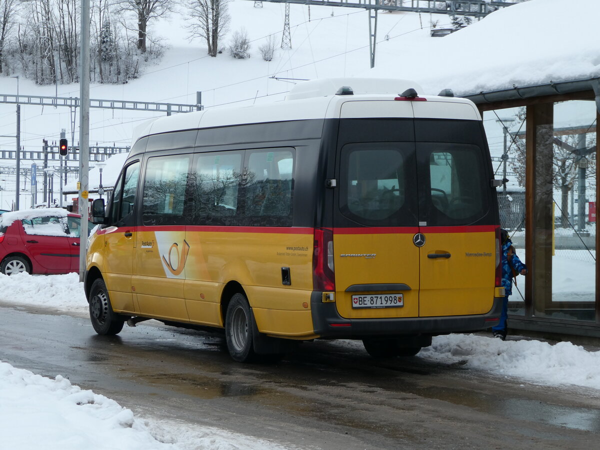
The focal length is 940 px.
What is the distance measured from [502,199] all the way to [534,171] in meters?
0.71

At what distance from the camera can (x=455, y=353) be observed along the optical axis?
414 inches

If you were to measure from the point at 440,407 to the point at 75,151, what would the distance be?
73026mm

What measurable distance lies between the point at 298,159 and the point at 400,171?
0.98m

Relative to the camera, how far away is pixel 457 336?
11000 mm

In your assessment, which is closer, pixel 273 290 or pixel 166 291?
pixel 273 290

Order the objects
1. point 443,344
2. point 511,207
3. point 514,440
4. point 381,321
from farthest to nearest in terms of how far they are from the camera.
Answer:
point 511,207, point 443,344, point 381,321, point 514,440

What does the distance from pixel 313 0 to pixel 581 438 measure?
22500 mm

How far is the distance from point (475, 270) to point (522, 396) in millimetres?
1402

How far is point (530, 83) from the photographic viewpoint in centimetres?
1152

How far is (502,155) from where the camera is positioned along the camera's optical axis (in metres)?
13.0

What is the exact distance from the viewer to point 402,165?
8.91 m

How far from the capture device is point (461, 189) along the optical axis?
30.0 ft

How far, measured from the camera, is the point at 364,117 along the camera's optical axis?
8.87 m

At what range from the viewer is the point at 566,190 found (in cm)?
1210

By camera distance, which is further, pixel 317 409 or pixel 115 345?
pixel 115 345

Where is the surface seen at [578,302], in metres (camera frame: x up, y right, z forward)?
(-0.97, 3.50, 11.83)

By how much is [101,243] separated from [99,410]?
641cm

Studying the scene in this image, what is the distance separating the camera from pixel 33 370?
30.3ft

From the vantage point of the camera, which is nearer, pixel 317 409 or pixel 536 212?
pixel 317 409

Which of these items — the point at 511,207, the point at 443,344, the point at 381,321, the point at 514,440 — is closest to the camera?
the point at 514,440

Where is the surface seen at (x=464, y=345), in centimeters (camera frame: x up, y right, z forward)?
(-137, 186, 1064)

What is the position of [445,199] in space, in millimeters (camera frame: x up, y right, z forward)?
(248, 1399, 9055)
